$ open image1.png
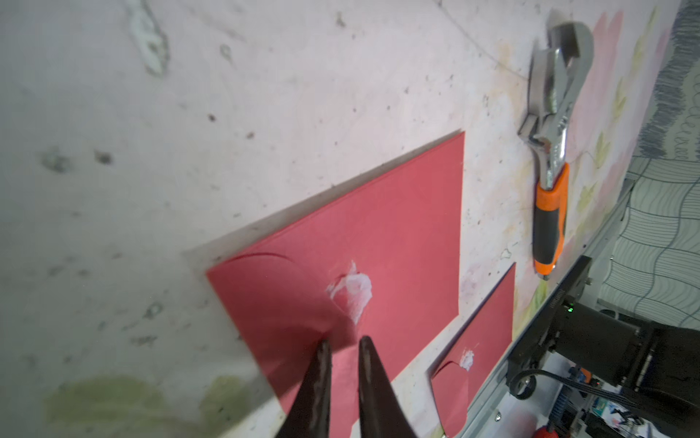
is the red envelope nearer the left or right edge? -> right
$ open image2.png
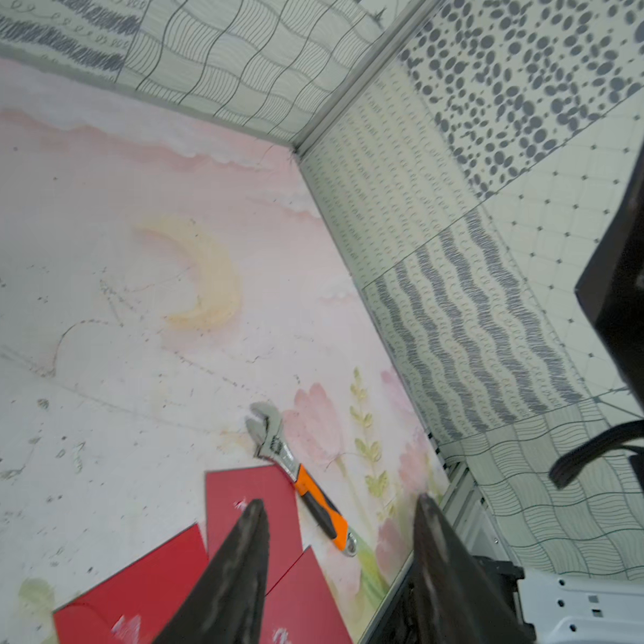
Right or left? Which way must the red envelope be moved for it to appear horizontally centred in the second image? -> right
